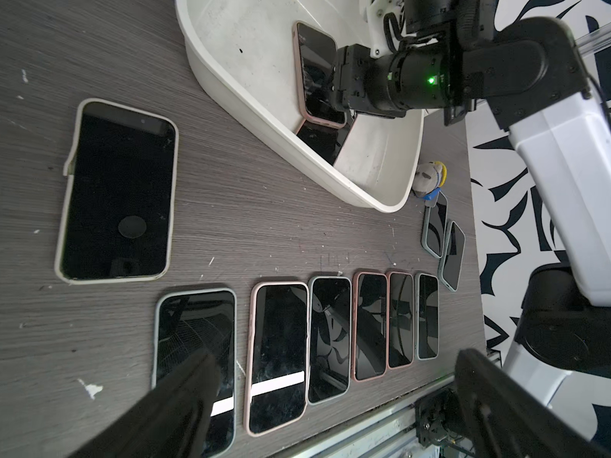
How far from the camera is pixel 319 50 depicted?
1.314 feet

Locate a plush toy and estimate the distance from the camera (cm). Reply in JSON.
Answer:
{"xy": [430, 179], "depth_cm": 48.1}

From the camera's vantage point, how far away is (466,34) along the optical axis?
188 millimetres

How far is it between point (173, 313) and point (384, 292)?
31.1 cm

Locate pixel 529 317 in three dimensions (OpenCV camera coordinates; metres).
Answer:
(0.239, 0.089, 0.252)

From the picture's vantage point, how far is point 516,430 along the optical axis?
65mm

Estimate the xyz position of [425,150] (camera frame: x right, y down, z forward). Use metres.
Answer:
(0.289, -0.175, 0.581)

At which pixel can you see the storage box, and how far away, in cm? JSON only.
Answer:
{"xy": [243, 60], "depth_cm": 33.9}

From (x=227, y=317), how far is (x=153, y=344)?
0.067 metres

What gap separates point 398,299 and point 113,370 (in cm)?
38.7

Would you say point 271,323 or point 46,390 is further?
point 271,323

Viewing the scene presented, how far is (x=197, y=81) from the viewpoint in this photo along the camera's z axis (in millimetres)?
305

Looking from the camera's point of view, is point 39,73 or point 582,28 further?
point 582,28

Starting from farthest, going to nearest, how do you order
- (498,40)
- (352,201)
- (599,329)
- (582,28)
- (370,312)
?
(582,28)
(370,312)
(352,201)
(599,329)
(498,40)

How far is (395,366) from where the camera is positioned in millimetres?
420

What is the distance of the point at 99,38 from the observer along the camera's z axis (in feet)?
0.853

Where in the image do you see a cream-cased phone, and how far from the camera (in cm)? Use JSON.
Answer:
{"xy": [118, 191], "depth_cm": 25.3}

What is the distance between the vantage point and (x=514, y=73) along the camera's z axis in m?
0.173

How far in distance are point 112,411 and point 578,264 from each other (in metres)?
0.421

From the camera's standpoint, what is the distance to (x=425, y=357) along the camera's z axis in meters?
0.466
